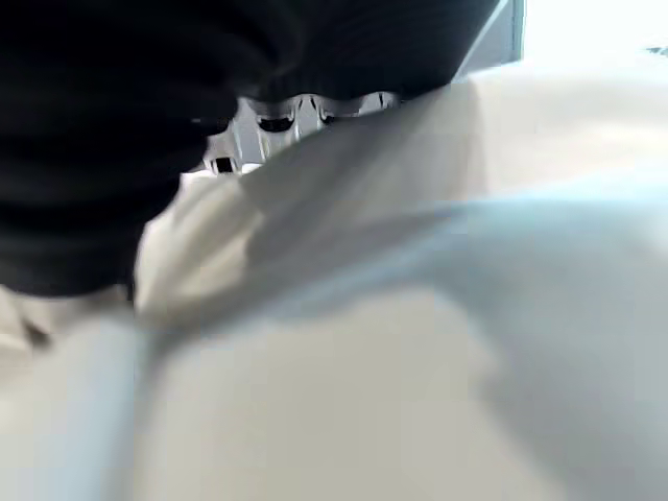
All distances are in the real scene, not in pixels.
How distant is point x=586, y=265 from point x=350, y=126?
About 3.5in, straight-line.
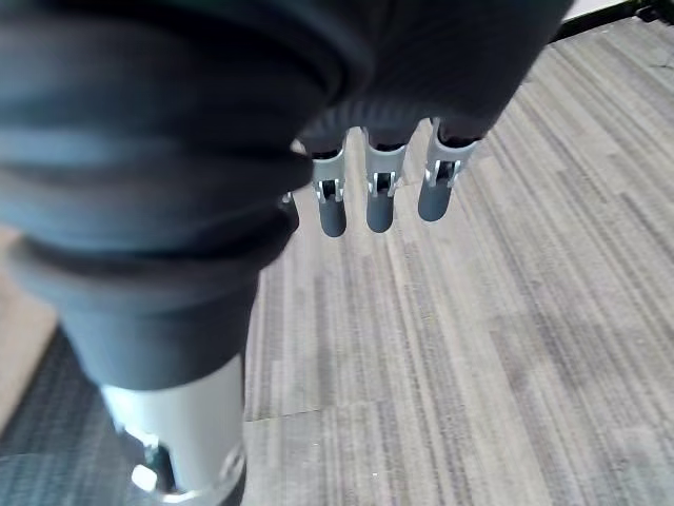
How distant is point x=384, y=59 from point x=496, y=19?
About 0.9in, straight-line.
